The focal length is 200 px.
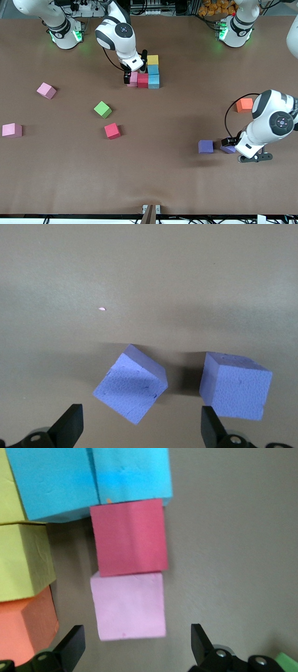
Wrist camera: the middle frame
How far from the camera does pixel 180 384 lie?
280 millimetres

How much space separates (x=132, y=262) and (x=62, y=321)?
4.76 inches

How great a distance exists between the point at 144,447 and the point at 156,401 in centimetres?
7.4

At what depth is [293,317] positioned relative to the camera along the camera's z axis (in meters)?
0.26

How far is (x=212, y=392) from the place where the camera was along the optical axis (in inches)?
8.71

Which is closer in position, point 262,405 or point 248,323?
point 262,405

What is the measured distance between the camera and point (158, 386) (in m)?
0.22

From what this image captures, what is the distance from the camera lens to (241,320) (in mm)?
264

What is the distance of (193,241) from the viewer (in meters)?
0.25

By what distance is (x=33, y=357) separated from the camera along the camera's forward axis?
0.28 meters

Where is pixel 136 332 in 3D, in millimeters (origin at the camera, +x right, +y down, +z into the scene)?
(-17, -5, 272)

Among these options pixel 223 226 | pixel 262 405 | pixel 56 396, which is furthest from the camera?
pixel 56 396

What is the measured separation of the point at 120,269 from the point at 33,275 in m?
0.11

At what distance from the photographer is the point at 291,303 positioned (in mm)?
259

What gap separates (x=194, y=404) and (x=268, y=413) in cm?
10.9

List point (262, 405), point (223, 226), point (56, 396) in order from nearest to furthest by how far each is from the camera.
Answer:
point (262, 405), point (223, 226), point (56, 396)

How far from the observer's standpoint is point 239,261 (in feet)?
0.83

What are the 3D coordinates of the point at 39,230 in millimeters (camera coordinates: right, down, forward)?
(-137, -132, 257)

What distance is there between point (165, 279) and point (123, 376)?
0.438ft

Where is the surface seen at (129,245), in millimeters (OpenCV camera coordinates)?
(-24, -114, 256)

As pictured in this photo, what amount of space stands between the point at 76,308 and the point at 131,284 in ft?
0.26

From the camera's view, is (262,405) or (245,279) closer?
(262,405)
